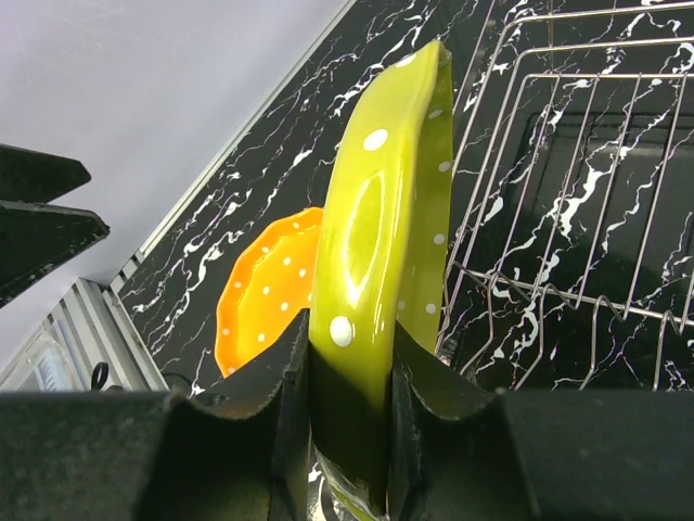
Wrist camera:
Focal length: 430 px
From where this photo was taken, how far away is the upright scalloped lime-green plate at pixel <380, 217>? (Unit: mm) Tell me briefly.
The camera is 101 millimeters from the upright scalloped lime-green plate at pixel <380, 217>.
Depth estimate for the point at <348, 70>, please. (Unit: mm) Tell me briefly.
It's roughly 525 millimeters from the lens.
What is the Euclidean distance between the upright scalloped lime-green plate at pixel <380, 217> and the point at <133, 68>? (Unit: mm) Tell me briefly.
approx 552 millimeters
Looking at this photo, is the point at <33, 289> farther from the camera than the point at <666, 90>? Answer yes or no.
Yes.
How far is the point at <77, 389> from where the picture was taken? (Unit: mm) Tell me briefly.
Approximately 543 millimeters.
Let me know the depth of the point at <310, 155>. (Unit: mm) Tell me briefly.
Approximately 503 millimeters.
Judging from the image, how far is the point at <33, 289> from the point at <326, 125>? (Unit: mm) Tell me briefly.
approx 480 millimeters
